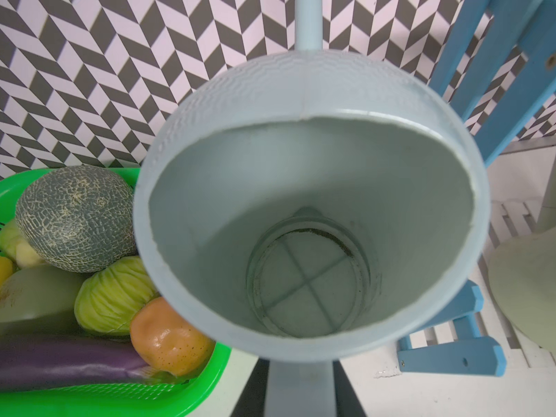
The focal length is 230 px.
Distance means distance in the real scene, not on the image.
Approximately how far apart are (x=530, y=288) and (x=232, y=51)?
0.448m

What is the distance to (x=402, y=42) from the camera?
29.0 centimetres

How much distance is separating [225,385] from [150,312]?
138 millimetres

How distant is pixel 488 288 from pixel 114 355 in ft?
1.512

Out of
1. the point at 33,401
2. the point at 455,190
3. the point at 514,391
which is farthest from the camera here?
the point at 514,391

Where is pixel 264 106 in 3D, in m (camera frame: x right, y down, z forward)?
(-0.003, -0.022, 0.055)

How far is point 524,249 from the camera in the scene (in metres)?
0.313

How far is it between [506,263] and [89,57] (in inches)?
22.52

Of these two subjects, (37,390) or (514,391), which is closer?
(37,390)

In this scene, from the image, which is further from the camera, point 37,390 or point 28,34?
point 28,34

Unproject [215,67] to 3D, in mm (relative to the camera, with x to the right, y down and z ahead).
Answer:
(-76, -159, 285)

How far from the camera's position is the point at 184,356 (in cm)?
21.7

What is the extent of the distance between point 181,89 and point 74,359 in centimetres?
29.8

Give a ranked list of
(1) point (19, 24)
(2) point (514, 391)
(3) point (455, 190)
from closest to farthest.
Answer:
(3) point (455, 190), (1) point (19, 24), (2) point (514, 391)

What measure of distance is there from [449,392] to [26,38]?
582mm

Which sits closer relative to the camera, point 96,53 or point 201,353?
point 201,353

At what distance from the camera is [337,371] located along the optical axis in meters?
0.070

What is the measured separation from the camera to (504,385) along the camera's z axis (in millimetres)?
267

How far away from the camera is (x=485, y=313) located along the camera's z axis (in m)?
0.303

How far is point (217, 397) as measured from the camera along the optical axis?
0.273 m

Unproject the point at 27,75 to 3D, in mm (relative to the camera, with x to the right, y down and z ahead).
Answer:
(-285, -142, 265)

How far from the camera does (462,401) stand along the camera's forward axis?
262 millimetres

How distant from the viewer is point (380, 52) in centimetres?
29.6
